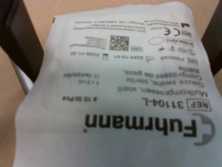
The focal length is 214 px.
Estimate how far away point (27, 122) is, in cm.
7.3
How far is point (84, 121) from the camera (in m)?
0.071
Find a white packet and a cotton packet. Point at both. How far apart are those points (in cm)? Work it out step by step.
White packet: at (114, 94), depth ≈ 7.5 cm
Cotton packet: at (121, 94), depth ≈ 7.5 cm
Offset in the image plane ≈ 0.2 cm
Depth offset = 7.5 − 7.5 = 0.0 cm
Total distance = √(offset in the image plane² + depth offset²) = √(0.2² + 0.0²) = 0.2 cm
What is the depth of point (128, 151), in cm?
6.7
